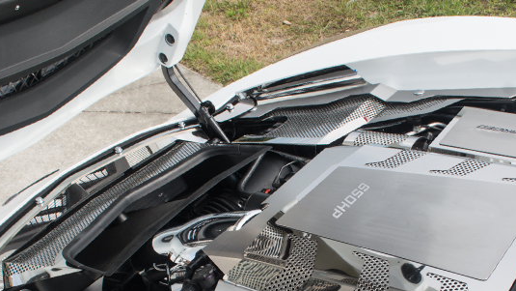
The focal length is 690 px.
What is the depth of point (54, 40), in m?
1.07
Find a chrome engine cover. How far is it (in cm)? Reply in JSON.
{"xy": [379, 273], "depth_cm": 105.5}
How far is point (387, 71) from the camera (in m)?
1.58
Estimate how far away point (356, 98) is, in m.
1.57
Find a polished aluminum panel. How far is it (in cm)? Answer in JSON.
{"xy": [420, 218], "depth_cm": 109.1}
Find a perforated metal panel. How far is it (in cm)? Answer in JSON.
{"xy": [93, 211], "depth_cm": 132.0}
